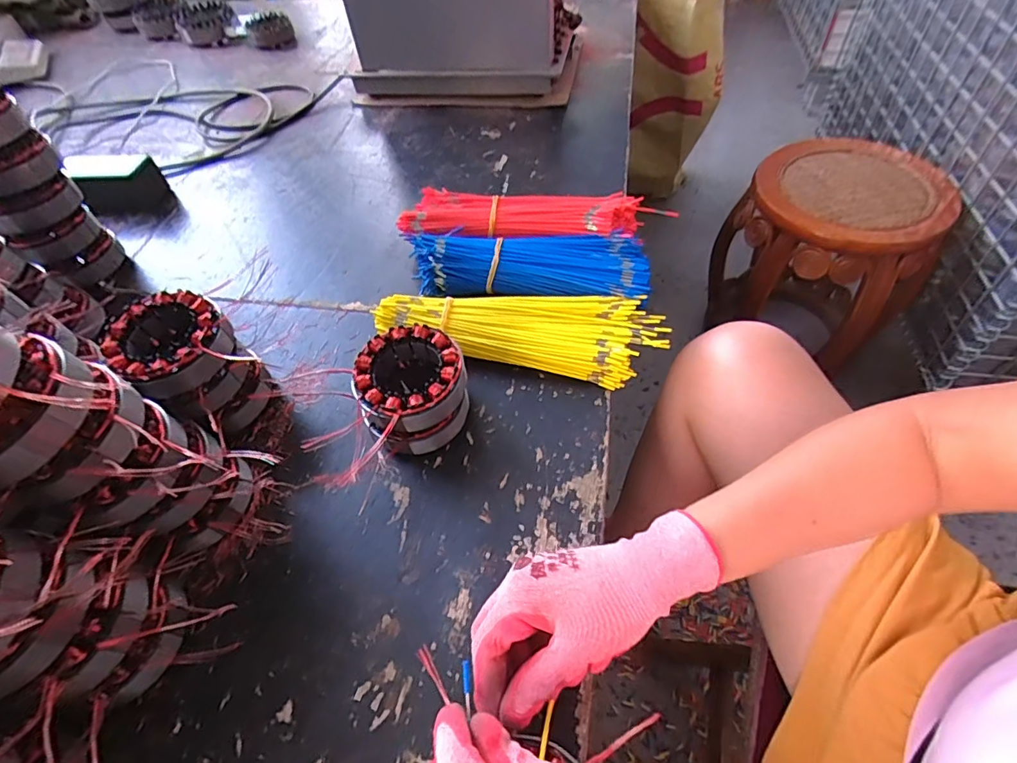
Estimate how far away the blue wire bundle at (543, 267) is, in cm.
53.2
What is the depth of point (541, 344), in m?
0.467
